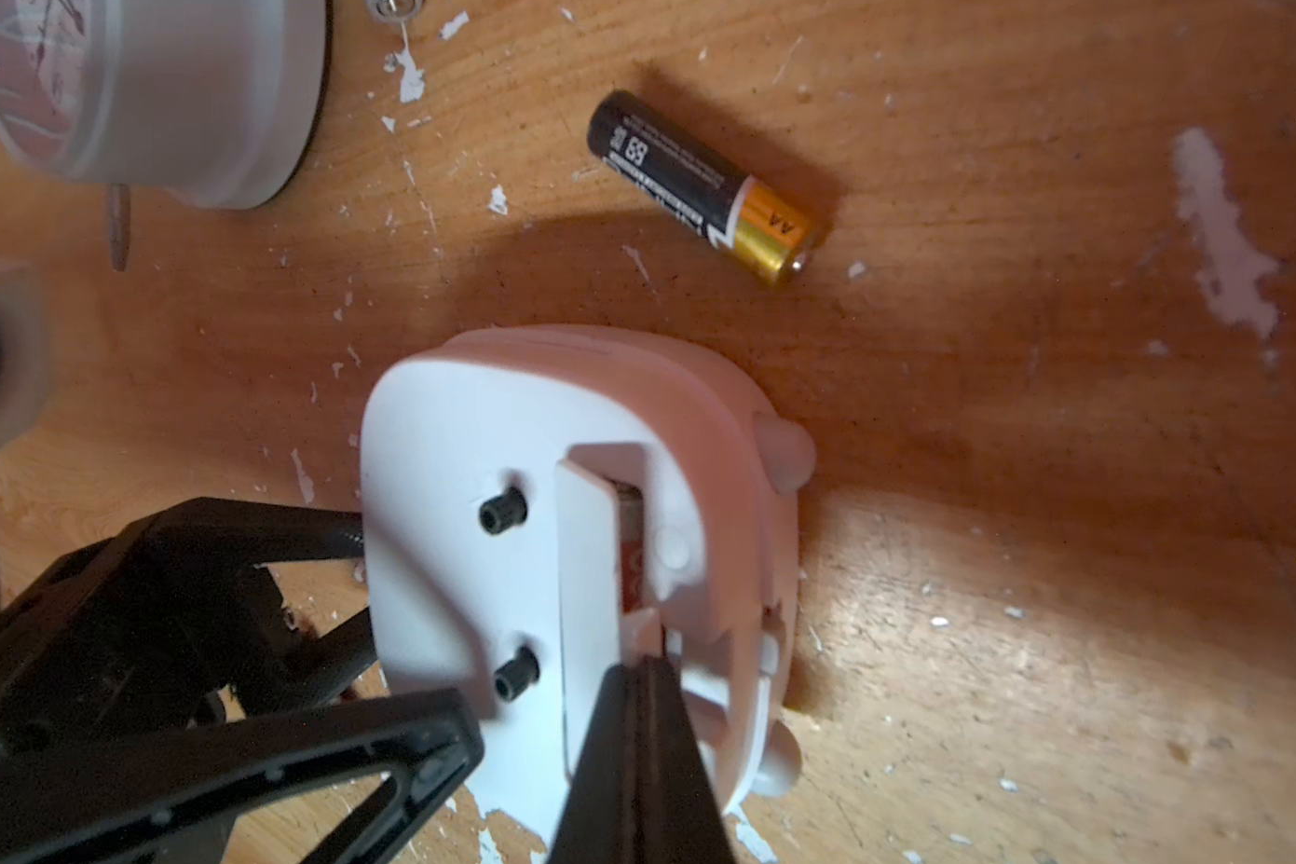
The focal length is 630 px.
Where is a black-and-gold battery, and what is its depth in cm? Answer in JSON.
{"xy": [701, 186], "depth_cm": 11.4}
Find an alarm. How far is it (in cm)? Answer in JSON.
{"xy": [503, 424], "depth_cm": 11.0}
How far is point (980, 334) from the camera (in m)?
0.105
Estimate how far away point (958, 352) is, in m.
0.108
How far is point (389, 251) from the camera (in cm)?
18.5
